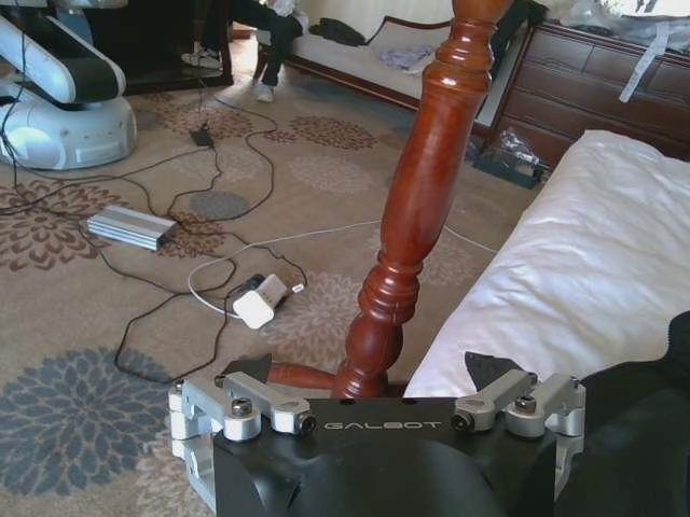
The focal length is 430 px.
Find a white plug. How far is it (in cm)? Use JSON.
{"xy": [256, 306], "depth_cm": 121.7}
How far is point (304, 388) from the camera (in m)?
1.052
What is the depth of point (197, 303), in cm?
129.1
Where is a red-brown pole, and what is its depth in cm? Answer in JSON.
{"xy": [416, 214], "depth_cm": 63.5}
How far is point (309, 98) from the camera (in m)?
3.328
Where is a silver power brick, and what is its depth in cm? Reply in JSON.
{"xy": [133, 225], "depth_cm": 145.8}
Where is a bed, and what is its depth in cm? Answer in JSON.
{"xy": [571, 268], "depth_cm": 61.2}
